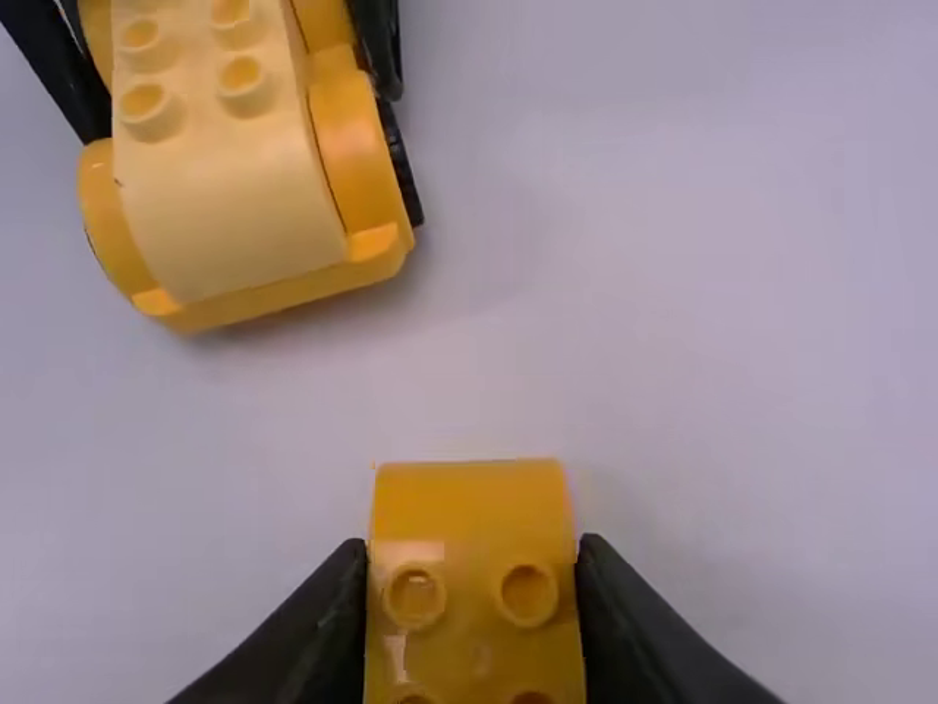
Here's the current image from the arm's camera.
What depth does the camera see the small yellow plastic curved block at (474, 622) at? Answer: About 3.2 inches.
